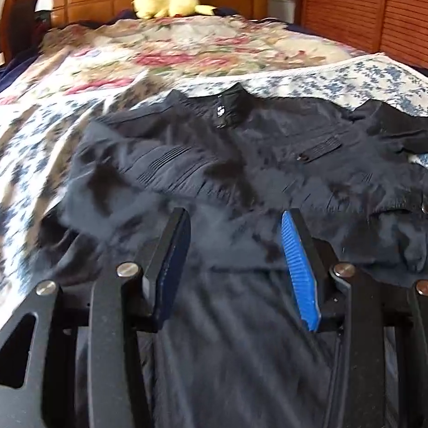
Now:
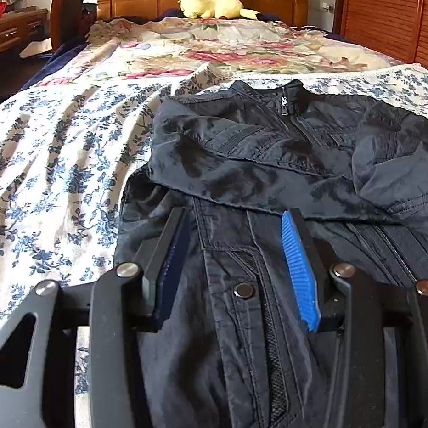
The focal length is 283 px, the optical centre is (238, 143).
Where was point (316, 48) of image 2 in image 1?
[272, 42]
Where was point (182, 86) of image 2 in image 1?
[116, 101]
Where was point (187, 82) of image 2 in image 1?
[122, 95]
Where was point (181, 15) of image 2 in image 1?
[134, 16]
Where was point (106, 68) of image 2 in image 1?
[51, 82]
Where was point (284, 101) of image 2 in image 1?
[221, 111]
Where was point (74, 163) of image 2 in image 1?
[0, 202]
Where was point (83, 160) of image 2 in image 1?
[8, 197]
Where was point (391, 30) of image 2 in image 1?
[353, 19]
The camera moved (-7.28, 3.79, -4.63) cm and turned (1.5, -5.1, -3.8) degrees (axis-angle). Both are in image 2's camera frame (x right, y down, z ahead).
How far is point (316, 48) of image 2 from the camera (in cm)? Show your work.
In image 1: (272, 42)
Lens distortion: too large to triangulate
Depth by eye ~ 119.9 cm
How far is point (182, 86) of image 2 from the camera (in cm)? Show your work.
In image 1: (116, 101)
Lens distortion: too large to triangulate
Depth by eye ~ 61.7 cm
